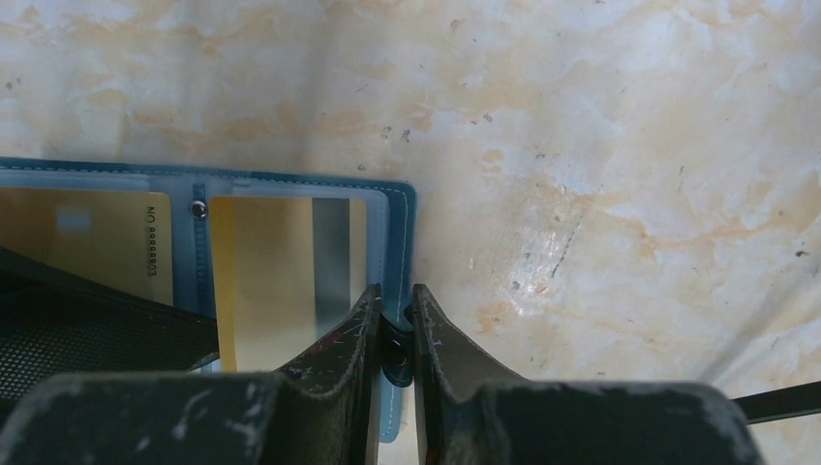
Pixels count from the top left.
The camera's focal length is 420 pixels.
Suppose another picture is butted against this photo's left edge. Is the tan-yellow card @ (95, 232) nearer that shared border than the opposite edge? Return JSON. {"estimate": "yes"}
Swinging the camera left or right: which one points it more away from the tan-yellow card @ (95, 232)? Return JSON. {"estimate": "right"}
